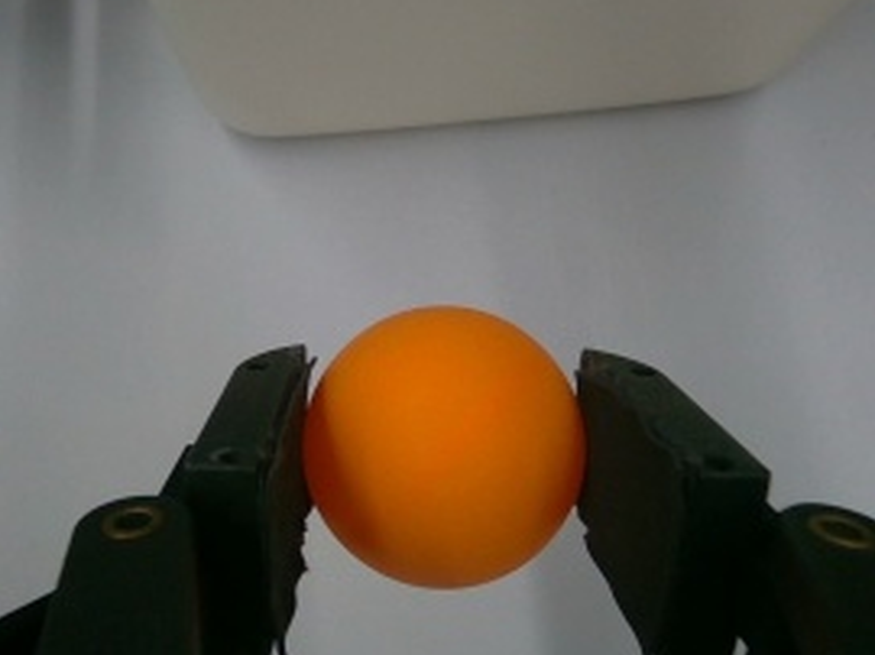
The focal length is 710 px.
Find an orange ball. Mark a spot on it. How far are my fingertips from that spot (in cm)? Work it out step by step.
Where the fingertips would meet: pixel (427, 391), depth ≈ 11.2 cm
Orange ball: pixel (442, 452), depth ≈ 7.2 cm
Forward = object depth - fingertip depth = 7.2 - 11.2 = -4.0 cm
Right of the fingertips ≈ -0.2 cm
Down from the fingertips ≈ 0.4 cm
Straight-line distance = sqrt(forward^2 + right^2 + down^2) = sqrt((-4.0)^2 + (-0.2)^2 + 0.4^2) = 4.0 cm
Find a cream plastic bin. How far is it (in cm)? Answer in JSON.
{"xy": [328, 47], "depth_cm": 22.4}
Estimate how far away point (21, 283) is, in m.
0.274
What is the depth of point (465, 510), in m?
0.072
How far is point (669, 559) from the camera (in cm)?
6.7
